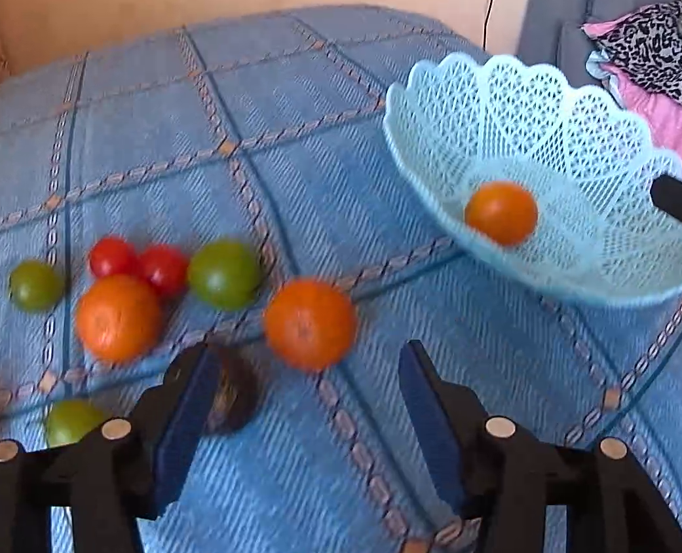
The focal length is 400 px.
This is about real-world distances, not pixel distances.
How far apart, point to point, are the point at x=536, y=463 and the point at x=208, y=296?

14.5 centimeters

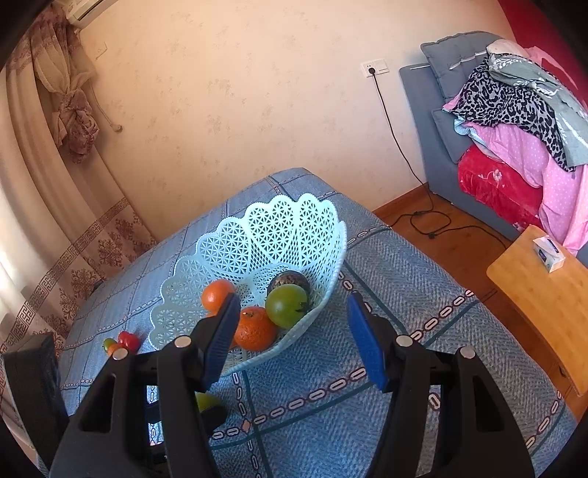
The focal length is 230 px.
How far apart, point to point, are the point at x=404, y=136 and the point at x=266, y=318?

140.7 centimeters

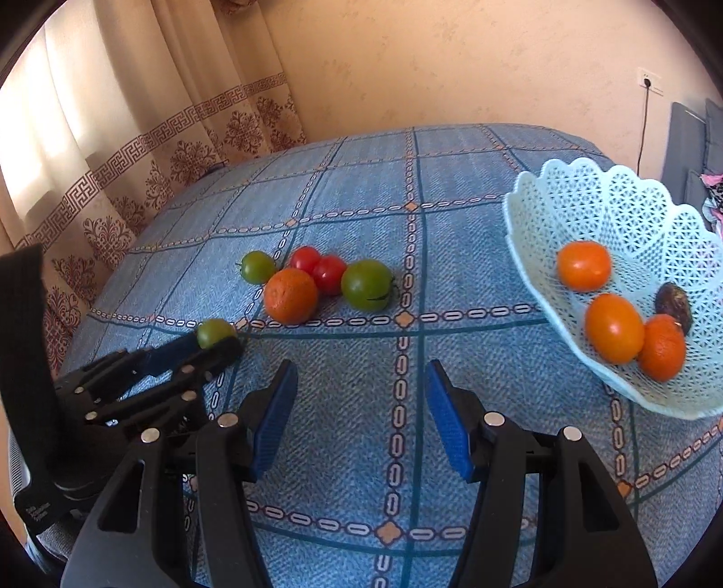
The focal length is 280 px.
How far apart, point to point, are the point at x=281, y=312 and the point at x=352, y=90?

101.4 centimeters

